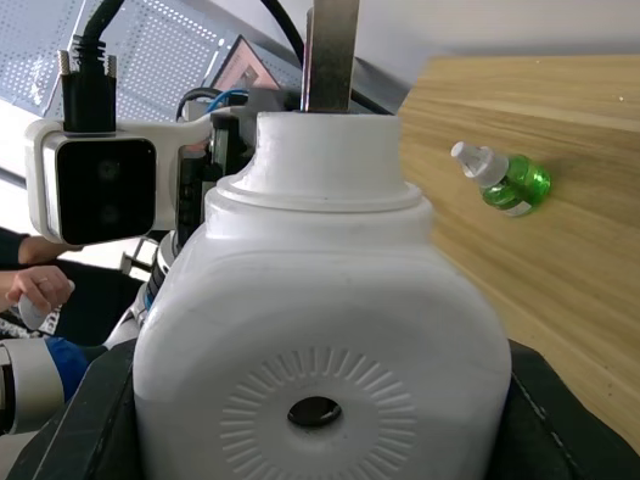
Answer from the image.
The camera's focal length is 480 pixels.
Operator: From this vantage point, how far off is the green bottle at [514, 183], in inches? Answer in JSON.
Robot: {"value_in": 15.2}
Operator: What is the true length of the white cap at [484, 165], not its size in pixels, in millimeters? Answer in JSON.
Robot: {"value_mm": 45}
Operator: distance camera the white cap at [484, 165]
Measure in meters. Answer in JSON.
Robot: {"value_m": 0.382}
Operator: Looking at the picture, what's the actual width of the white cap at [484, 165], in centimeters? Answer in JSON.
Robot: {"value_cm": 2.6}
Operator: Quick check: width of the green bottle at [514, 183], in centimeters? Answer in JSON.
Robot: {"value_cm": 4.0}
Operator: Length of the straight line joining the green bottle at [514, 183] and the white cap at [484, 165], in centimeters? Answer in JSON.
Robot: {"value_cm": 2.9}
